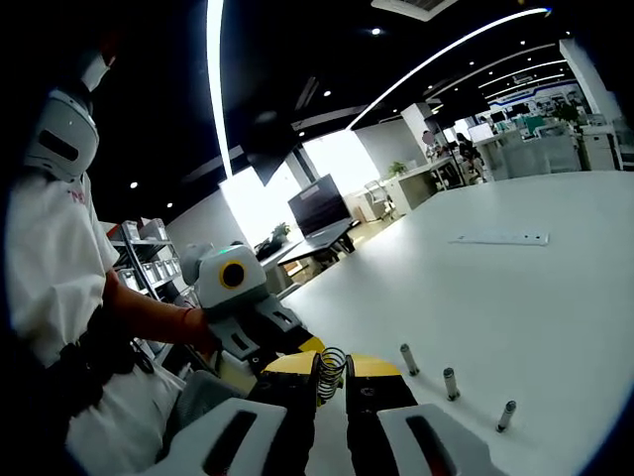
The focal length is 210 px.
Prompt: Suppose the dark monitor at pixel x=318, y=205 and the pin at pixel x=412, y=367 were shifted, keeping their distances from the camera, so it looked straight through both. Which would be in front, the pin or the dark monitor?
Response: The pin

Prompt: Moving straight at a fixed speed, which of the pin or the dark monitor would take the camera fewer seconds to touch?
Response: The pin

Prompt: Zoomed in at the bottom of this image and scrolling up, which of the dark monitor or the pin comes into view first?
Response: The pin

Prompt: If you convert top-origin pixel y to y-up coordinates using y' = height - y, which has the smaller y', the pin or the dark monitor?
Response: The pin

